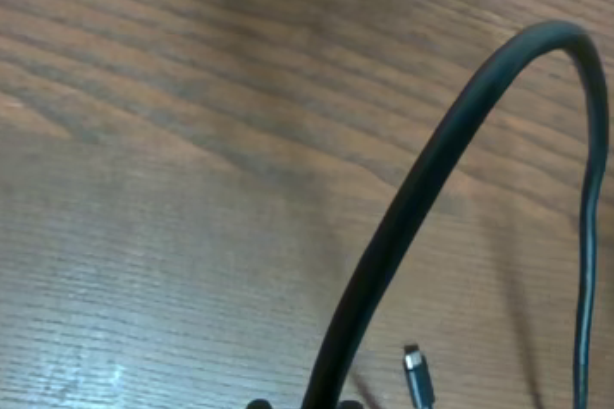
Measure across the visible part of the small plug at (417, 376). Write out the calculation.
Real size ~ 3.2 cm
Edges: (410, 346), (425, 408)
Size in the image = sqrt((425 - 410)**2 + (408 - 346)**2) = 64 px
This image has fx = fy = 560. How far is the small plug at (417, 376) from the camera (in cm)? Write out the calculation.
Distance = focal length * real size / size in the image = 560 * 3.2 / 64 = 28.0 cm
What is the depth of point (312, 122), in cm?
25.6
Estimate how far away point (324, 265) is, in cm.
26.2
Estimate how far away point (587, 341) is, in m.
0.291
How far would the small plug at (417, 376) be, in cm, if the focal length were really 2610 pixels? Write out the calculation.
Distance = focal length * real size / size in the image = 2610 * 3.2 / 64 = 130.5 cm
